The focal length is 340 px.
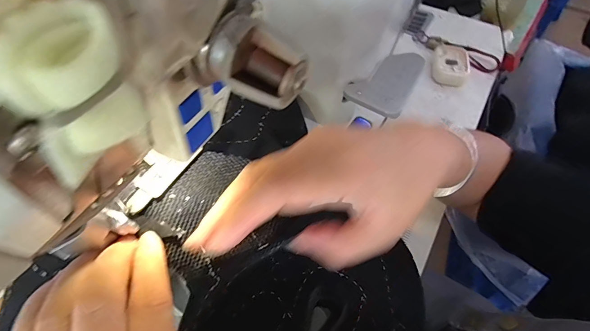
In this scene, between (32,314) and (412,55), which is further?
(412,55)

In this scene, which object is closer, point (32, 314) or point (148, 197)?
point (32, 314)

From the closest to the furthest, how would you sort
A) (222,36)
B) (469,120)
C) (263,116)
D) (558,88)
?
(222,36) < (263,116) < (469,120) < (558,88)

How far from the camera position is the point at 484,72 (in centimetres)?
52.0

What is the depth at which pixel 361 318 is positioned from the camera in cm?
29.8

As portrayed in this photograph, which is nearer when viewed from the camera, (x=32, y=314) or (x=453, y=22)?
(x=32, y=314)

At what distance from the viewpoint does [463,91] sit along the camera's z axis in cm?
50.1

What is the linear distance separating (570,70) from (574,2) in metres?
1.224

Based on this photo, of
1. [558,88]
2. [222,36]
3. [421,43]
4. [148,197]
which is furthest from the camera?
[558,88]

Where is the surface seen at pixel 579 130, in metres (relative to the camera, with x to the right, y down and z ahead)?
(0.527, -0.065, 0.590)

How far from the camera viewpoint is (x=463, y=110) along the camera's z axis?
1.601ft

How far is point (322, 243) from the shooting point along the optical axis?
190 millimetres

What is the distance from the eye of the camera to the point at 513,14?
2.069ft

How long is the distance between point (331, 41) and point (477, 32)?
0.402 meters

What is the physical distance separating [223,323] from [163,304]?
0.482 ft

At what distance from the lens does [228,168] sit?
22.8 centimetres

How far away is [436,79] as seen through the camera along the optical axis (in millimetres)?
513

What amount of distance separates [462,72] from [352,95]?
0.232m

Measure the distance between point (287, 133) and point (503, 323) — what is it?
0.281m

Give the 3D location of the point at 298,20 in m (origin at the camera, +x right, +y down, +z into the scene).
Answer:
(0.005, -0.147, 0.346)

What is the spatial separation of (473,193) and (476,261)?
0.403m

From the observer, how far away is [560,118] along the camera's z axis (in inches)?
24.10

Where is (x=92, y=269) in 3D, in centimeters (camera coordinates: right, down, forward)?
(-8.8, 4.6, 16.0)
